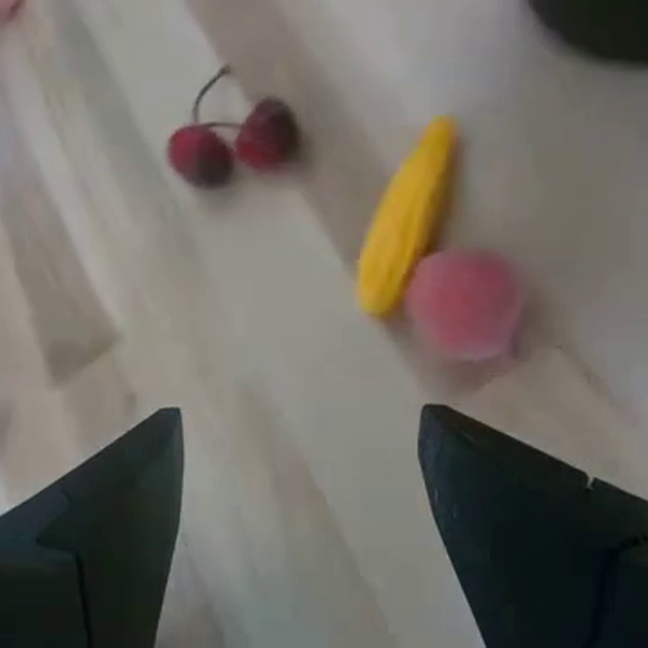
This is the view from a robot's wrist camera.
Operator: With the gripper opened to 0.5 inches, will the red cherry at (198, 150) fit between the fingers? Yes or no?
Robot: no
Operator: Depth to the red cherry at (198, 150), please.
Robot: The red cherry at (198, 150) sits about 8.2 inches away.
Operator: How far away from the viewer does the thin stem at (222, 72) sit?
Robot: The depth is 9.1 inches.
